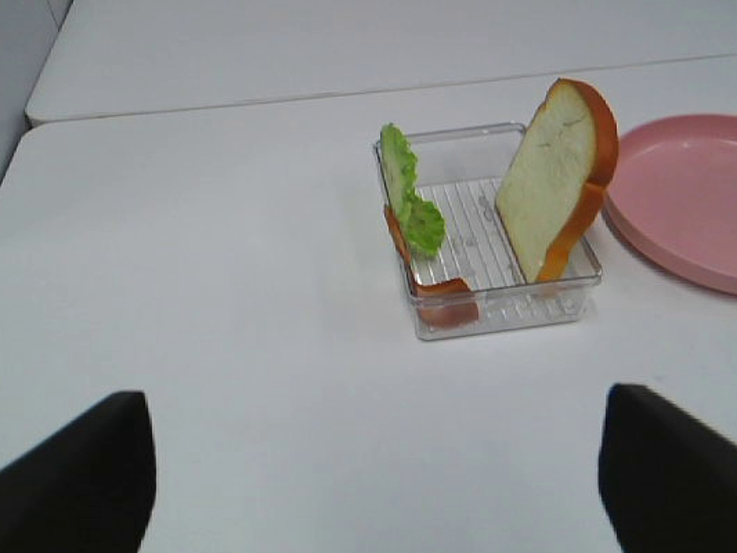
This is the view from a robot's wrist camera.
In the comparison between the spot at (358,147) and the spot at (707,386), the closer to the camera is the spot at (707,386).
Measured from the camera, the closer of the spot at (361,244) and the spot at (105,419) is the spot at (105,419).
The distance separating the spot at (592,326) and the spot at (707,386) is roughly 81 mm.
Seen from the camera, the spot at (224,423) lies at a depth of 448 mm.
